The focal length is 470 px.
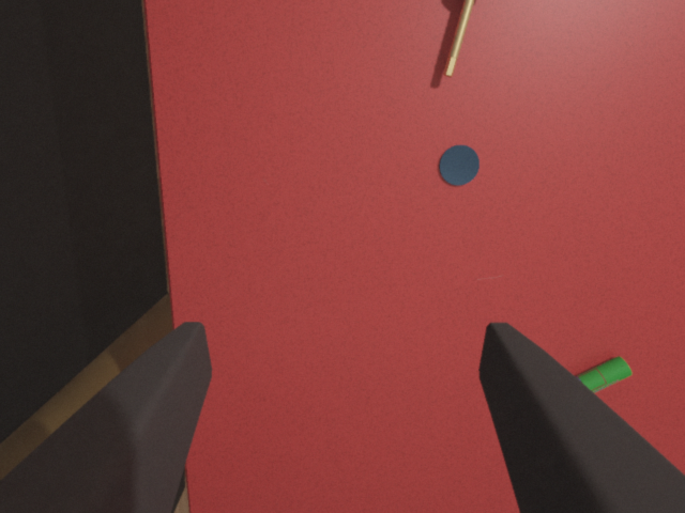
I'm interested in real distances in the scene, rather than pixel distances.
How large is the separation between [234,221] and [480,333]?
0.179 m

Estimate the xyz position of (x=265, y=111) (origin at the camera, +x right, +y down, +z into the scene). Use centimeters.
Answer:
(-4.6, -8.7, 28.5)

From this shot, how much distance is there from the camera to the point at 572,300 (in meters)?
0.316

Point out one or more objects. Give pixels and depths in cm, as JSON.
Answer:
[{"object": "coin", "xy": [459, 165], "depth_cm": 29.2}, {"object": "battery", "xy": [606, 374], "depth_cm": 31.5}]

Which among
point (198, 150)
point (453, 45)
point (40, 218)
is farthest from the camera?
point (40, 218)

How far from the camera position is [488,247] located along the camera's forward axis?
307 mm

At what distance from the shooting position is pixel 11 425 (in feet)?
1.604

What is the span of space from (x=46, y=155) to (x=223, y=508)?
1.464 feet

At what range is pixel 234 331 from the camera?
12.49 inches

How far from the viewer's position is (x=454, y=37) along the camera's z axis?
0.267 m

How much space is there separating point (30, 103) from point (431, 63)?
18.45 inches

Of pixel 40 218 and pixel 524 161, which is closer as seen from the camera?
pixel 524 161

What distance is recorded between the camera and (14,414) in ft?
1.621

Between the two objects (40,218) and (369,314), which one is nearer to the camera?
(369,314)

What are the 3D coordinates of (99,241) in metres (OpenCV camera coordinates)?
(-0.347, -0.022, 0.673)

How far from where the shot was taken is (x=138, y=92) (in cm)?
81.2

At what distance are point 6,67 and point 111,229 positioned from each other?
0.274 meters

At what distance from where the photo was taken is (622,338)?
323 mm
